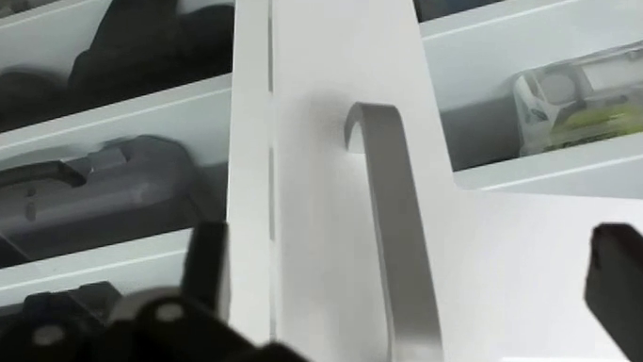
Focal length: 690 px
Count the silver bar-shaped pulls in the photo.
One
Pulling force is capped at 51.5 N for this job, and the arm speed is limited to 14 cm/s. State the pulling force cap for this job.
51.5 N
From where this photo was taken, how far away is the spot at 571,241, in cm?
~24.8 centimetres
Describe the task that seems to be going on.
The gripper seems to be reaching for the handle of a white cabinet to open or close it.
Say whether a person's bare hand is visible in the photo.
No
